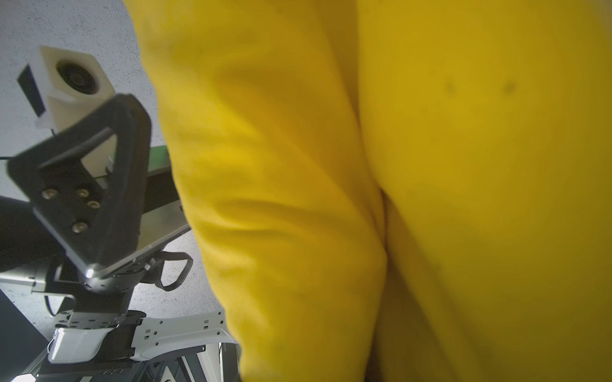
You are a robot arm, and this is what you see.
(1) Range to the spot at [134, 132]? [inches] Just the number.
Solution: 3.3
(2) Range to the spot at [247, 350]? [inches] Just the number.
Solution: 3.0
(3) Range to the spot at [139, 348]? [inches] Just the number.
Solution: 13.3
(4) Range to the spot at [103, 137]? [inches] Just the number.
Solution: 3.6
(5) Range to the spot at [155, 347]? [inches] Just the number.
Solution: 13.6
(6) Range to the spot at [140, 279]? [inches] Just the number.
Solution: 8.1
